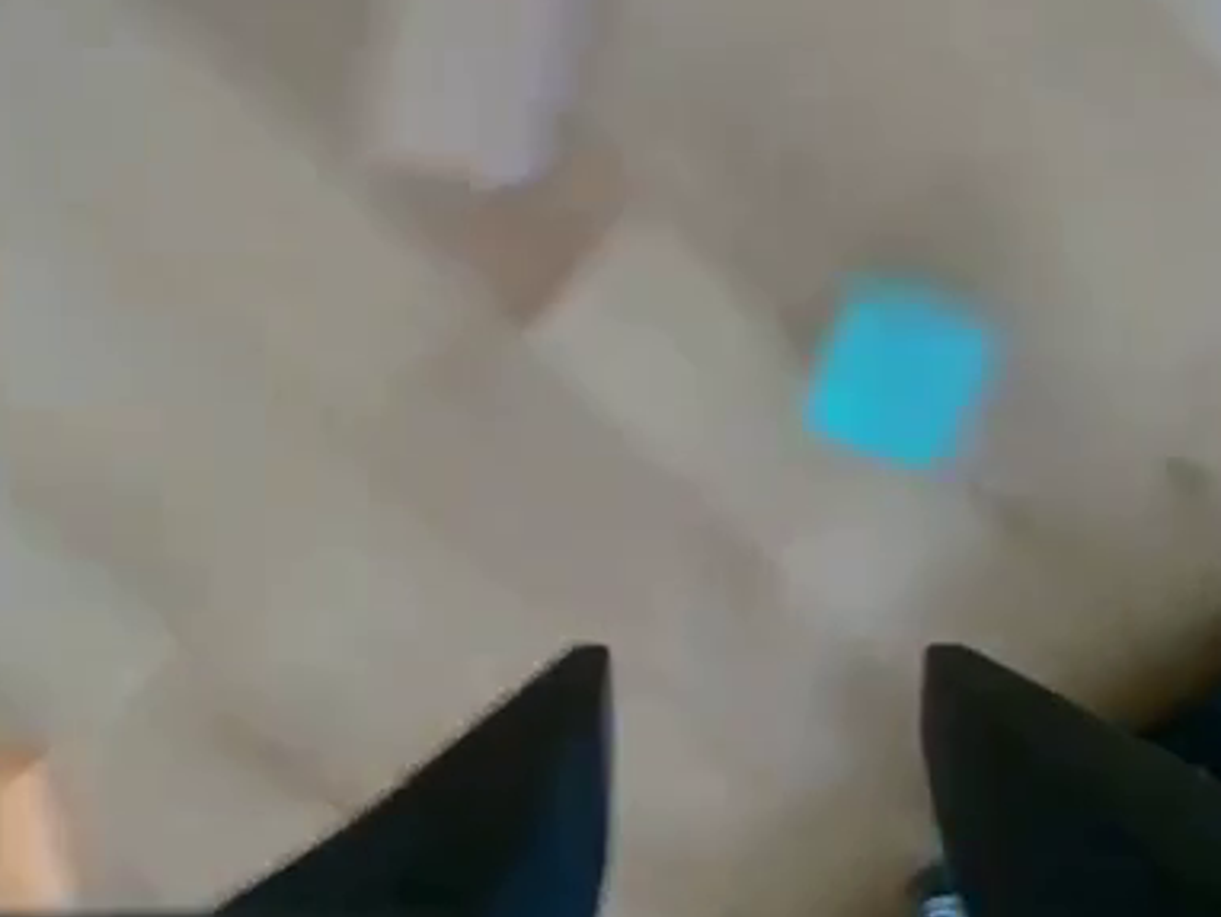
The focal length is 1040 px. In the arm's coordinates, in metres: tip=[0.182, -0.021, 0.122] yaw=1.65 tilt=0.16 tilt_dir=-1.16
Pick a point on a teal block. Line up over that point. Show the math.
Teal block: pixel (899, 375)
Where the gripper would land: (815, 354)
Gap right in the picture ≈ 0.019 m
Gap up in the picture ≈ -0.003 m
Picture right, in the arm's axes = (cos(yaw), sin(yaw)) = (cos(1.65), sin(1.65)) = (-0.079, 0.997)
Picture up, in the arm's axes = (-sin(yaw), cos(yaw)) = (-0.997, -0.079)
Move = gap right × picture right + gap up × picture up = 0.019 × (-0.079, 0.997) + (-0.003) × (-0.997, -0.079) = (0.001, 0.019) m
Goal = tip + move = (0.182, -0.021) + (0.001, 0.019) = (0.183, -0.002) m
Length of the move = √(0.001² + 0.019²) = 0.019 m
Lined up before moving (within 0.02 m)? 0.019 < 0.02, so yes
